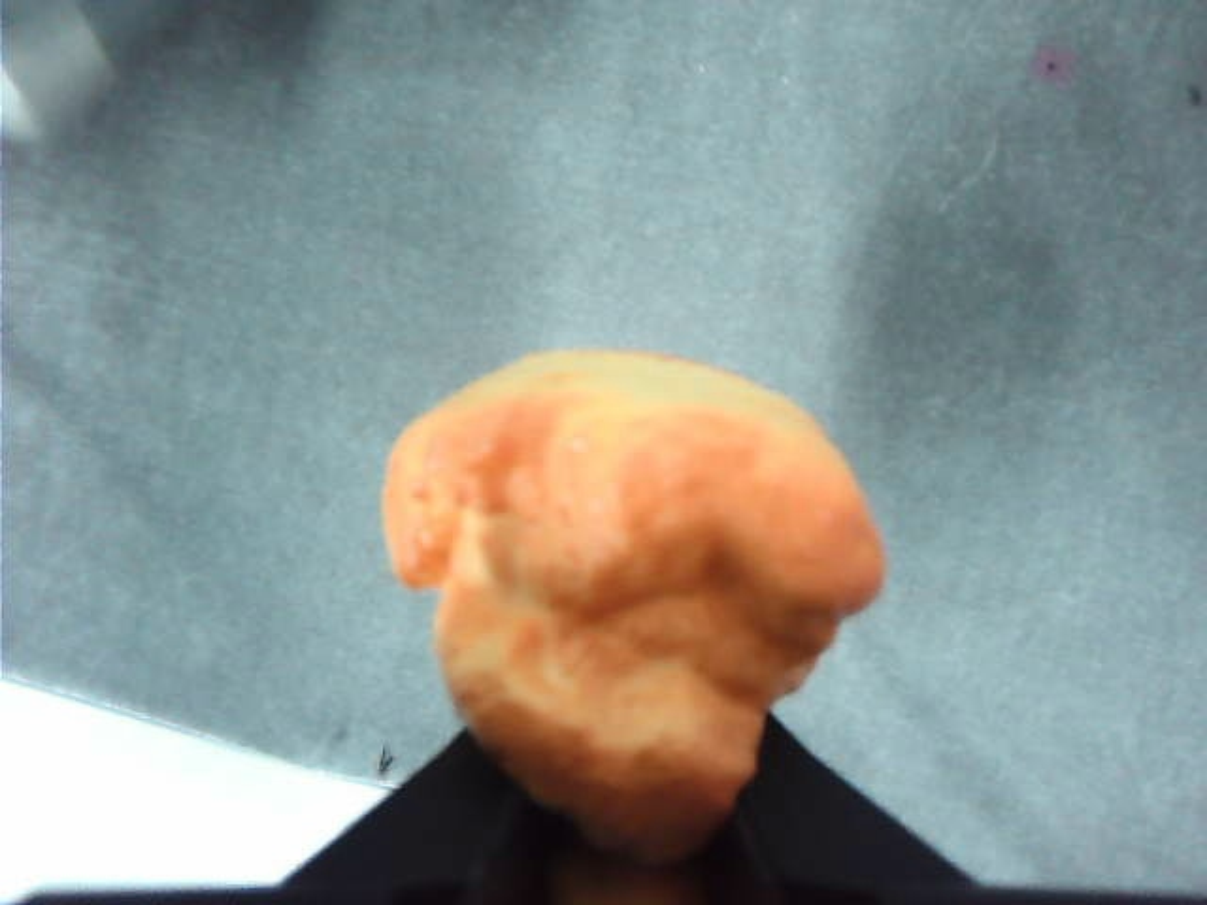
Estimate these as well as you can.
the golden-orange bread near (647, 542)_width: 0.05 metres
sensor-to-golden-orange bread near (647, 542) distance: 0.07 metres
